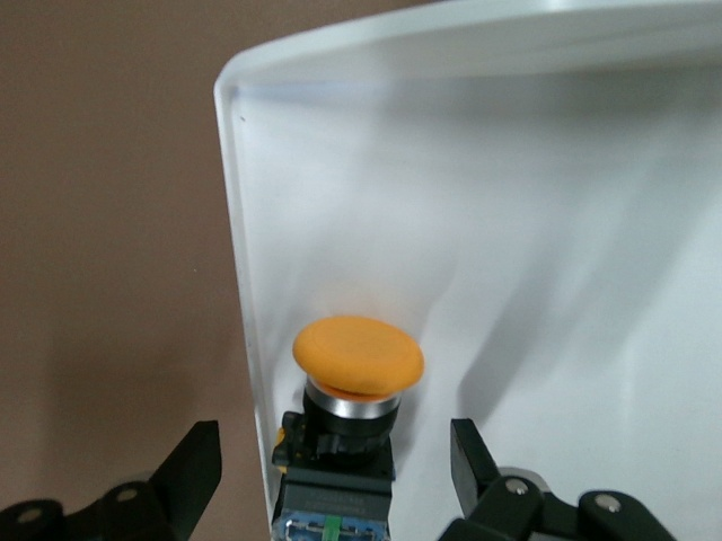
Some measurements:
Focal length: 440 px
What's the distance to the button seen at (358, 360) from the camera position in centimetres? 12 cm
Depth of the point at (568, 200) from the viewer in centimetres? 13 cm
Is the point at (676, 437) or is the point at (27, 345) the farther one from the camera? The point at (27, 345)
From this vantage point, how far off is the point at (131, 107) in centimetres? 32 cm
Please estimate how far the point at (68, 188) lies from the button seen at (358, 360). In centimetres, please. 32 cm
